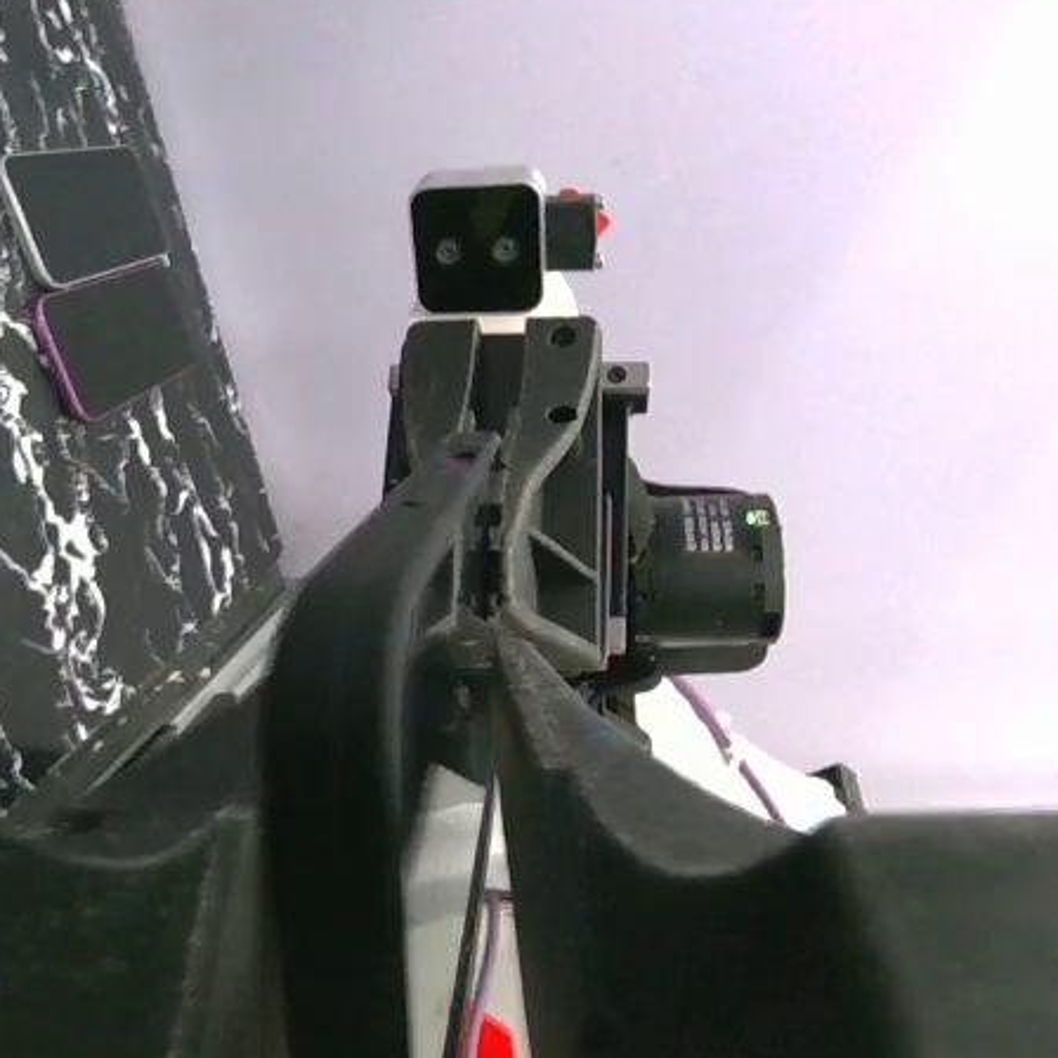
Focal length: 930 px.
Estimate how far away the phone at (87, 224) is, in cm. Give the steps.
True size ≈ 7.4 cm
Endpoints: (66, 150), (102, 275)
Apparent size = √((102 - 66)² + (275 - 150)²) = 130 px
Depth = focal length × true size / apparent size = 930 × 7.4 / 130 = 52.9 cm
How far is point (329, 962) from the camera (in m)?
0.093
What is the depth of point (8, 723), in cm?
42.5
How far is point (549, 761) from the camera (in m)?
0.093
